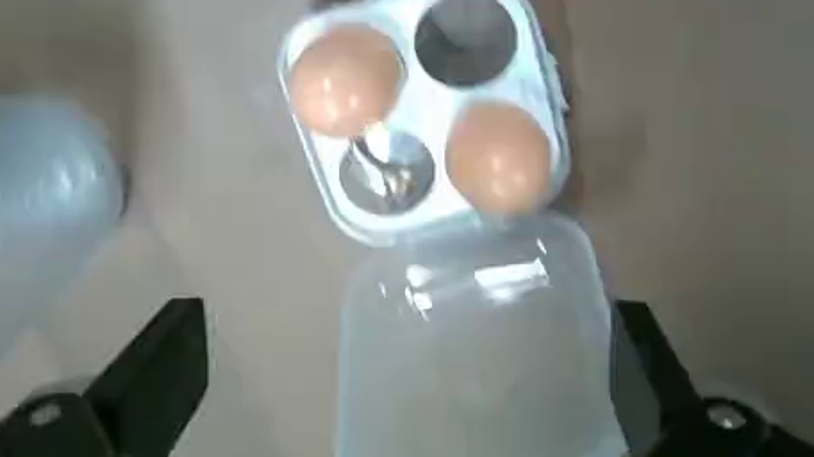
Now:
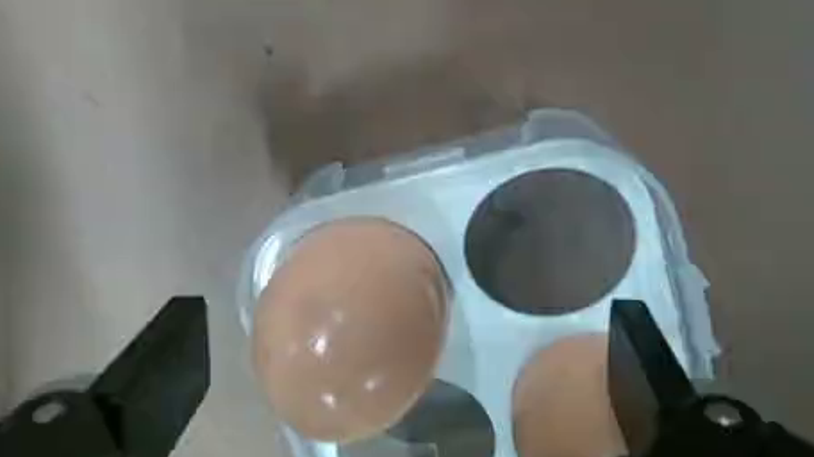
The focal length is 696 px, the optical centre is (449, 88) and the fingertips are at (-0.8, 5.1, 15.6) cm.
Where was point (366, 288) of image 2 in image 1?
[352, 56]
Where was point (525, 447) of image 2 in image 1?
[453, 170]
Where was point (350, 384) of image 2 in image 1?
[343, 105]
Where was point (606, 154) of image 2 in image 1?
out of view
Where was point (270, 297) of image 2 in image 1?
[298, 64]
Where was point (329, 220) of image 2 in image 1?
[332, 24]
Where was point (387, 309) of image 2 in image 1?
[364, 65]
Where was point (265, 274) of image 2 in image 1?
[295, 54]
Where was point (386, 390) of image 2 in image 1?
[363, 108]
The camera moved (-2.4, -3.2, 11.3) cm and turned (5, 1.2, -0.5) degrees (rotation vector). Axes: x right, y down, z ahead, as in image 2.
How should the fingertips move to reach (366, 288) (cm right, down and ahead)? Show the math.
Same point in image 1: (352, 56)
Lens distortion: small
With the camera's turn undone = (352, 56) rotated by (-5, -1.2, 0.5) degrees = (337, 116)
Disparity in y = 116 - 288 = -172 px
Pixels from centre = 116 - 88 = 28 px
Depth = (focal length × move down - pixels from centre × move ahead) / disparity = (696 × (-3.2) - 28 × 11.3) / (-172) = (-2227.2 - 316.4) / (-172) = -2543.6 / (-172) = 14.8 cm
Right of the camera = (x - centre x) × depth / focal length = (366 - 449) × 14.8 / 696 = -1.8 cm
Down from the camera = (y - centre y) × depth / focal length = (288 - 88) × 14.8 / 696 = 4.3 cm
From the fingertips = (right, down, depth) - fingertips = (-1.8, 4.3, 14.8) - (-0.8, 5.1, 15.6) = (-1.0, -0.8, -0.8) cm
Is that point where the fingertips would close? yes
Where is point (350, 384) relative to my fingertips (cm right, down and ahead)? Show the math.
Same point in image 1: (343, 105)
Lens distortion: small
With the camera's turn undone = (343, 105) rotated by (-5, -1.2, 0.5) degrees = (327, 165)
Disparity in y = 165 - 384 = -219 px
Pixels from centre = 165 - 88 = 77 px
Depth = (focal length × move down - pixels from centre × move ahead) / disparity = (696 × (-3.2) - 77 × 11.3) / (-219) = (-2227.2 - 870.1) / (-219) = -3097.3 / (-219) = 14.1 cm
Right of the camera = (x - centre x) × depth / focal length = (350 - 449) × 14.1 / 696 = -2.0 cm
Down from the camera = (y - centre y) × depth / focal length = (384 - 88) × 14.1 / 696 = 6.0 cm
From the fingertips = (right, down, depth) - fingertips = (-2.0, 6.0, 14.1) - (-0.8, 5.1, 15.6) = (-1.2, 0.9, -1.5) cm
Is that point where the fingertips would close? yes
